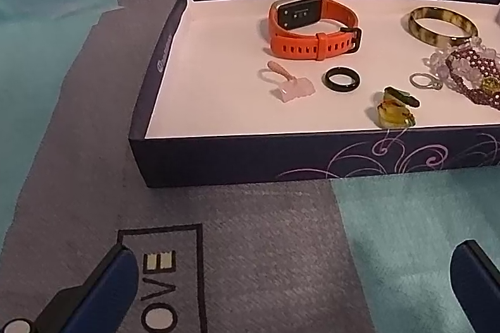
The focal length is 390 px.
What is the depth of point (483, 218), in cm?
17.0
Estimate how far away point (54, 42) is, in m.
0.298
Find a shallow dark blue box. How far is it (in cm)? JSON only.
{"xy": [185, 159], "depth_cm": 16.9}
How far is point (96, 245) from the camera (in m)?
0.154
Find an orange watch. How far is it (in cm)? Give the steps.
Location: (294, 14)
Edge pixels: (268, 27), (358, 27)
Size in the image = 358 - 268 = 90 px
Physical size: about 6.2 cm
Distance from the camera = focal length * physical size / size in the image = 390 * 6.2 / 90 = 26.9 cm
